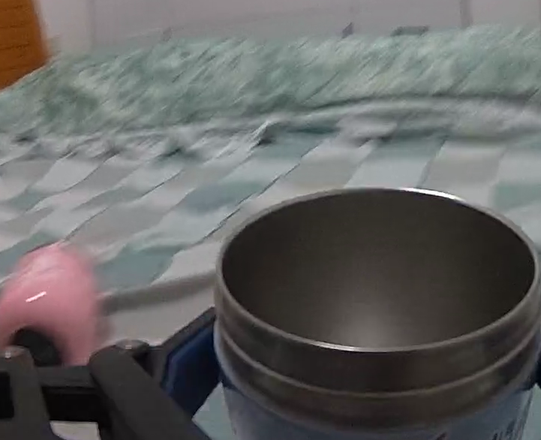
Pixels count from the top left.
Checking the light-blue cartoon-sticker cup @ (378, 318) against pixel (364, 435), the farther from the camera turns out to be the light-blue cartoon-sticker cup @ (378, 318).
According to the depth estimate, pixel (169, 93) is 123.6 centimeters from the camera.
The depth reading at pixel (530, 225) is 50.9 centimeters.
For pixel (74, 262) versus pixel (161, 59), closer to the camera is pixel (74, 262).
